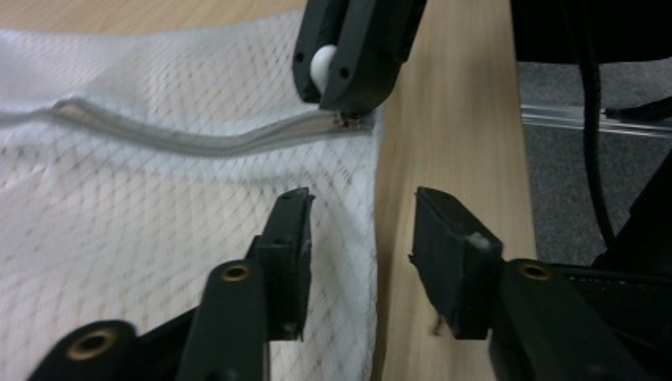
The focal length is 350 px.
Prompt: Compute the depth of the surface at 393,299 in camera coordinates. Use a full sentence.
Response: Looking through the camera, the surface at 393,299 is about 10.9cm away.

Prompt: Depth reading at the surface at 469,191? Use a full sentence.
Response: The depth of the surface at 469,191 is 13.2cm.

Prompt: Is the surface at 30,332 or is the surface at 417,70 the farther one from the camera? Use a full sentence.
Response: Looking at the surface at 30,332 and the surface at 417,70, the one further back is the surface at 417,70.

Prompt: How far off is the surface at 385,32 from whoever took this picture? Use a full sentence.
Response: The surface at 385,32 appears at a camera distance of 9.0cm.

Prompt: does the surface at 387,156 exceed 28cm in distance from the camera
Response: nope

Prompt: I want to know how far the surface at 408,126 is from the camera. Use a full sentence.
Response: The camera sees the surface at 408,126 at a depth of 15.4cm.

